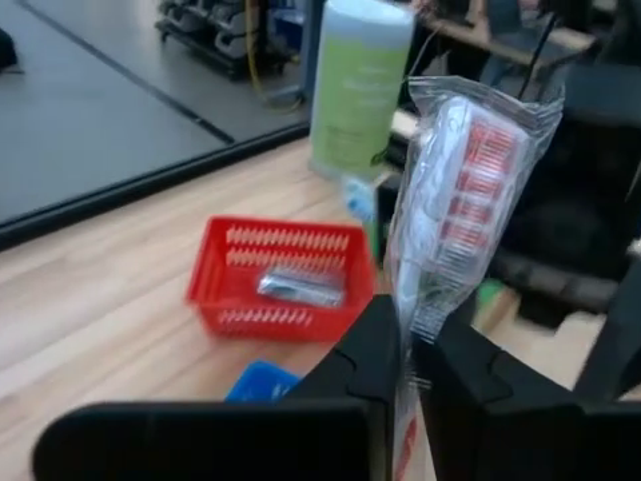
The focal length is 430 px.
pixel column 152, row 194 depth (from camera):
53 cm.
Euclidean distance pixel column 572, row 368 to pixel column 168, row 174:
49 cm.
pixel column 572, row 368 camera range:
39 cm.
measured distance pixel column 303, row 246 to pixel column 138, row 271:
16 cm.
